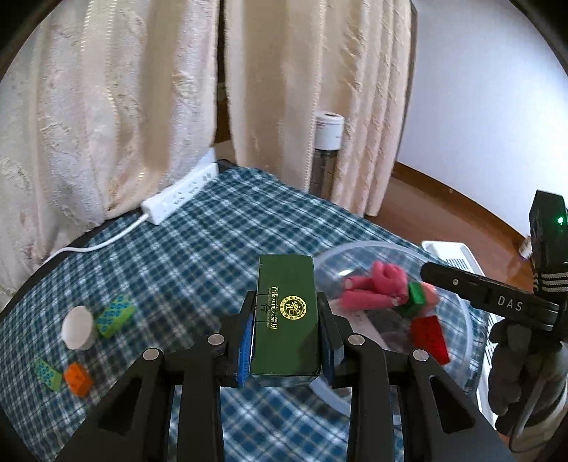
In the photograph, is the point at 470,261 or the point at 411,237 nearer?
the point at 470,261

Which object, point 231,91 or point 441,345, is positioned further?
point 231,91

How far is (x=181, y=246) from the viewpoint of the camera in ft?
1.009

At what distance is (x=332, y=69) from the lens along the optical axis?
23.54 inches

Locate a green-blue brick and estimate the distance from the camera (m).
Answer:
(115, 316), 0.198 m

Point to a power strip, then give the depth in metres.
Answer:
(181, 192), 0.376 metres

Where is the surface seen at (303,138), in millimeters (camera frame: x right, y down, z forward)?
(45, -256, 501)

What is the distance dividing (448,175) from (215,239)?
8.488 feet

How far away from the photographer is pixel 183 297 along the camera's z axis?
245 millimetres

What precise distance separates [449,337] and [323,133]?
1.799ft

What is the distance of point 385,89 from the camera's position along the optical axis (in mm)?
830

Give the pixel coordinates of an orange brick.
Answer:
(78, 379)

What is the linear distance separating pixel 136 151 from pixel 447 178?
269.0 cm

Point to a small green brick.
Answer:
(48, 373)

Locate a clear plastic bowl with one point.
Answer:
[465, 320]

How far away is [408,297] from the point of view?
222mm

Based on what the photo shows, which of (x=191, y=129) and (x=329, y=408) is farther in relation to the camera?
(x=191, y=129)

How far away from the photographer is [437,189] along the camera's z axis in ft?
6.689

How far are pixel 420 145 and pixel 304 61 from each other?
224.4 cm

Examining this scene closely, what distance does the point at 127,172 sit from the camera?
1.115 feet

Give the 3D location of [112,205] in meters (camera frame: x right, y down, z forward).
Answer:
(-0.338, -0.070, 0.326)

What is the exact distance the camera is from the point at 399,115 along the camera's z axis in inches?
40.91

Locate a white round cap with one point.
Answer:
(78, 329)
